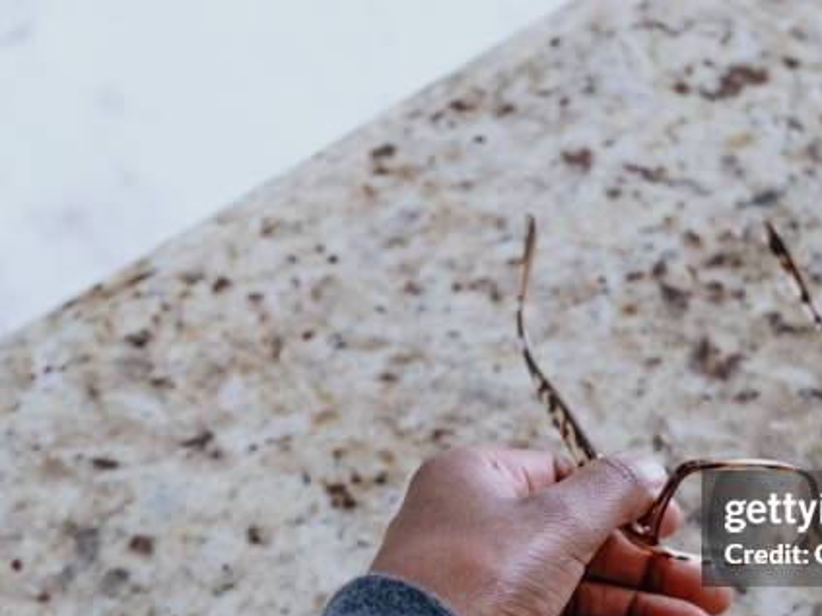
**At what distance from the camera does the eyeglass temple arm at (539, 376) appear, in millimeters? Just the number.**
863

